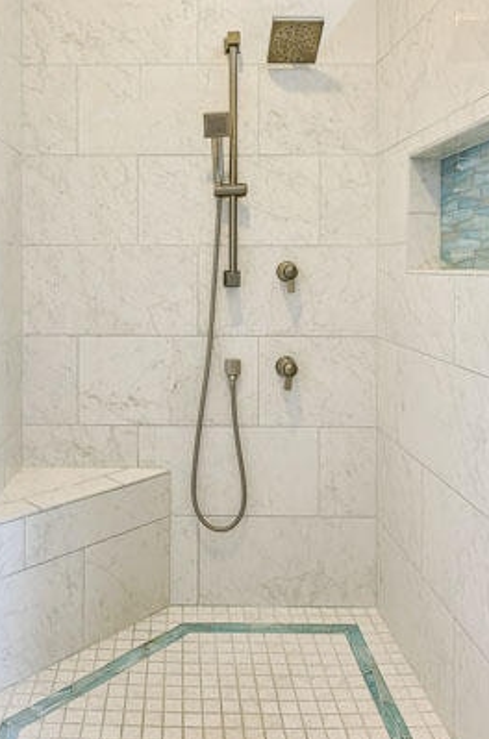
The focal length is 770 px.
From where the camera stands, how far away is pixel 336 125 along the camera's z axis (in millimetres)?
2537

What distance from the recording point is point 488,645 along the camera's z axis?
1846 mm

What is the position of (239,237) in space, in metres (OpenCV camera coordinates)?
(-0.02, -0.45, 2.57)

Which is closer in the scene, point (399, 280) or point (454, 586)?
point (454, 586)

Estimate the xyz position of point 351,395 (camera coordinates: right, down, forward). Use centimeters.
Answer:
(35, 7, 268)

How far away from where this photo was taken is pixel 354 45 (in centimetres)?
251

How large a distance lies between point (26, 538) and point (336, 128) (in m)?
1.61

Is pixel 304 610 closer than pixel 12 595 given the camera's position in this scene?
No

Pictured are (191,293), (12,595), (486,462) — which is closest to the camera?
(486,462)

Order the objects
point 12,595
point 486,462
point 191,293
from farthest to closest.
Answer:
point 191,293 > point 12,595 > point 486,462

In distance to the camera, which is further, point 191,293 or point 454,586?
point 191,293

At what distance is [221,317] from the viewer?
260 centimetres

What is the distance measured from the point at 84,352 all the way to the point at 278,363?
657 mm

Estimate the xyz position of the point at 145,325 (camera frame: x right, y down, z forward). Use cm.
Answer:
(-34, -16, 259)

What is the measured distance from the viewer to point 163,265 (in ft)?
8.41

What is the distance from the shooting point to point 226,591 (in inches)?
108

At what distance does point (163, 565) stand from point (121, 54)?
5.64ft

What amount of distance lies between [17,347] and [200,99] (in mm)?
1031

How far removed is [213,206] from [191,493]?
3.17 ft

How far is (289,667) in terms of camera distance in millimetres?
2383

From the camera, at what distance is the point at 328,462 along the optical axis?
107 inches

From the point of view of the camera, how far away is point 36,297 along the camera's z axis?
8.36ft

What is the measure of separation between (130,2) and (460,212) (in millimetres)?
1281
